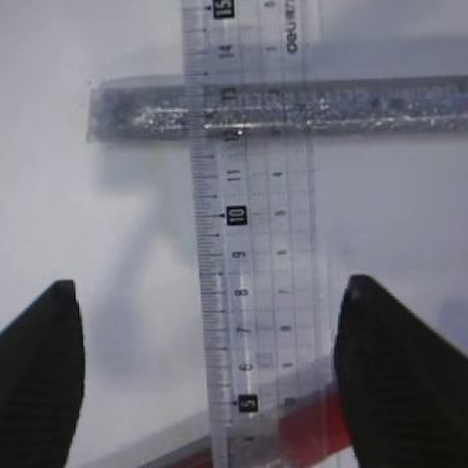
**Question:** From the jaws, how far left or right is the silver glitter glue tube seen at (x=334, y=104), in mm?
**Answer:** right: 32mm

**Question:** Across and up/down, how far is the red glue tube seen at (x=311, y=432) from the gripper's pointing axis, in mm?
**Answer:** right: 28mm, down: 60mm

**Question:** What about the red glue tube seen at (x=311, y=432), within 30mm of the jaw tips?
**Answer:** no

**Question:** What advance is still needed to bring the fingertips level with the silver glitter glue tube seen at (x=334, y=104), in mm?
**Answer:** 40mm

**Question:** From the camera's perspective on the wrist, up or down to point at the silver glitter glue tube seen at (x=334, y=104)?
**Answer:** up

